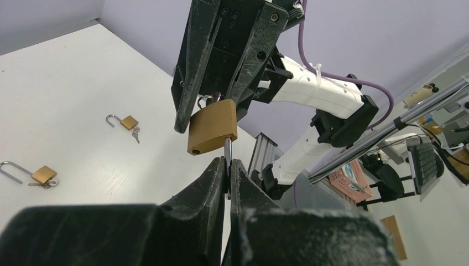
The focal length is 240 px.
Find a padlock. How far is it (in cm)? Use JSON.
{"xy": [212, 126], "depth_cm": 15.7}
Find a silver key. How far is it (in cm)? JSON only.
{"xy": [135, 130], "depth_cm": 65.0}
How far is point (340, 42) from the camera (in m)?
0.778
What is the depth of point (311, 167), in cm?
106.9
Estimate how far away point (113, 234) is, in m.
0.032
